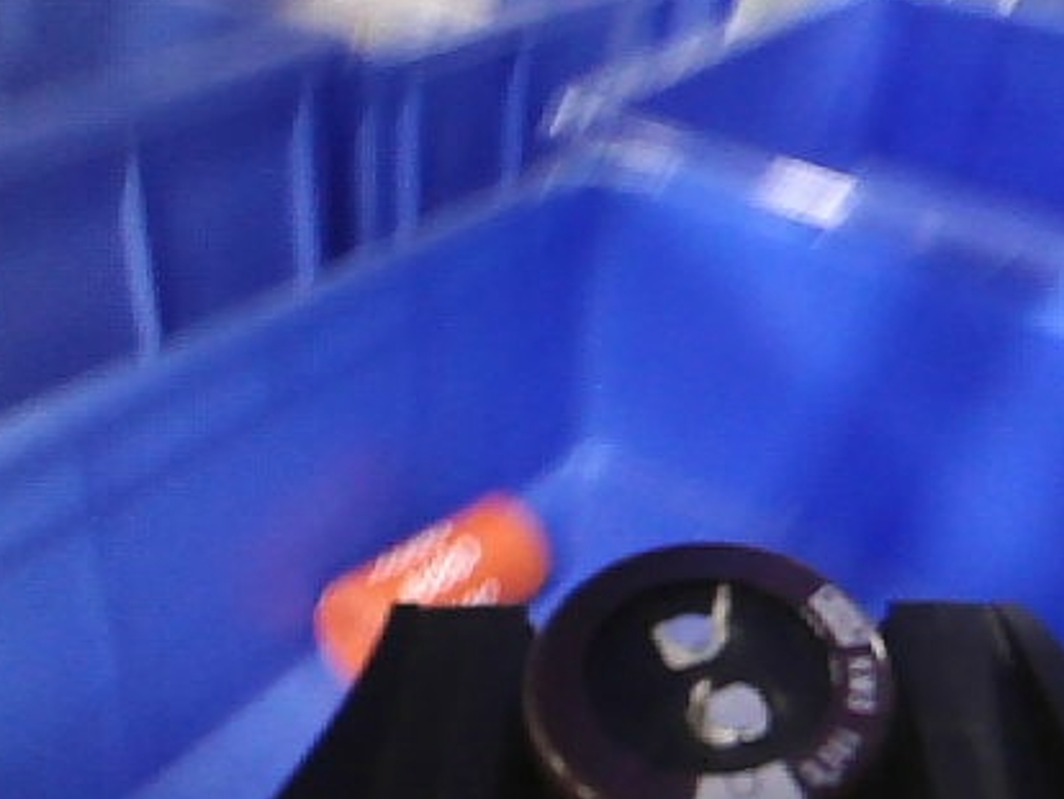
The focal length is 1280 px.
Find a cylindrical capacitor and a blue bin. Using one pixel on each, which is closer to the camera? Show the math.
Cylindrical capacitor: at (708, 682), depth: about 9.5 cm
Blue bin: at (620, 342), depth: about 59.0 cm
Depths: 9.5 < 59.0
Closer: cylindrical capacitor
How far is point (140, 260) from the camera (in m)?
0.541
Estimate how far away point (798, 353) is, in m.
0.556
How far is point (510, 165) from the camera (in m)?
0.747
